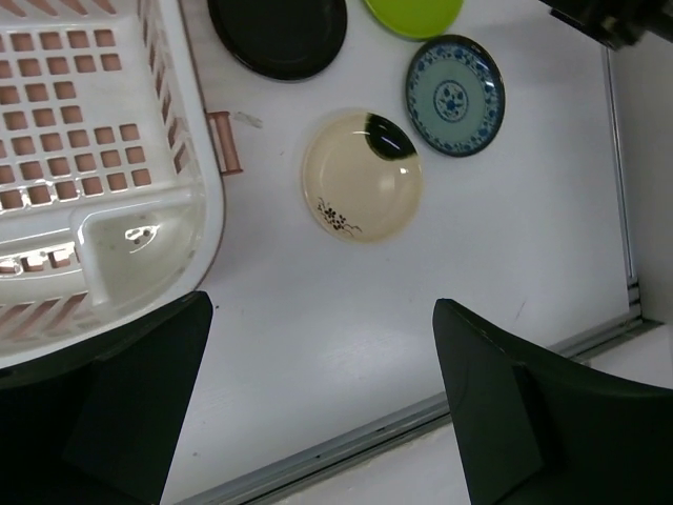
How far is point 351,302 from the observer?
500 mm

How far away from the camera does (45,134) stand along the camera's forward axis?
36.8 centimetres

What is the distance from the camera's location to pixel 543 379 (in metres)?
0.073

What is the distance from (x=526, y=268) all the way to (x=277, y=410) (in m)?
0.397

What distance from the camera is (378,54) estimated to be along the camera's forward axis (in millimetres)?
493

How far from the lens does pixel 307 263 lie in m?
0.478

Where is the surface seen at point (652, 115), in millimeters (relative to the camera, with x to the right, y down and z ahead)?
(490, -218, 633)

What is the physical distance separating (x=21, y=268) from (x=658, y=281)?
2.910 ft

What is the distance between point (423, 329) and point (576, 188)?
0.332m

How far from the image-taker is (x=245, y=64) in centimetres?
43.0

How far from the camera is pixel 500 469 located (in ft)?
0.287

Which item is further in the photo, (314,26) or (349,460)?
(349,460)

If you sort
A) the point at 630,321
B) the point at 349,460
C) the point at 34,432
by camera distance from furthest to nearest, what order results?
the point at 630,321
the point at 349,460
the point at 34,432

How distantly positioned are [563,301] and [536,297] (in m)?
0.056

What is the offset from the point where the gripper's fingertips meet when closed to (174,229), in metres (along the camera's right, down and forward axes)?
(-0.152, -0.042, 0.252)

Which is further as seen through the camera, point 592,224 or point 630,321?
point 630,321

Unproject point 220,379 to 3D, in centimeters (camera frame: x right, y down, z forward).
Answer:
(-12.7, 13.5, 45.1)

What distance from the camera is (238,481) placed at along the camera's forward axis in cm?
46.4

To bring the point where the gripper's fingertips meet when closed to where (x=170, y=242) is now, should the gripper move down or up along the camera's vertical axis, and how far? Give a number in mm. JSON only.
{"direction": "up", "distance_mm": 30}

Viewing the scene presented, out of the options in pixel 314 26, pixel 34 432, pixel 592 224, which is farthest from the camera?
pixel 592 224

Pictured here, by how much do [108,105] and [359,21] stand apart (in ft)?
0.958

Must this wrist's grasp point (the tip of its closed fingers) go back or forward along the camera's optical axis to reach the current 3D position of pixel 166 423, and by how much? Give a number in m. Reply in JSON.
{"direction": "back", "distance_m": 0.035}

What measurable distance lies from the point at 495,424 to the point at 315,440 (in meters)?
0.448

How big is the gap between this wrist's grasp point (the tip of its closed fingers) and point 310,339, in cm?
34.5

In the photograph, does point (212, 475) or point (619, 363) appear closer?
point (212, 475)

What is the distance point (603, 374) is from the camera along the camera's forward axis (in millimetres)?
80

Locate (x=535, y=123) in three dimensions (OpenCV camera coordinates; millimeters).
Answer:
(284, -189, 585)
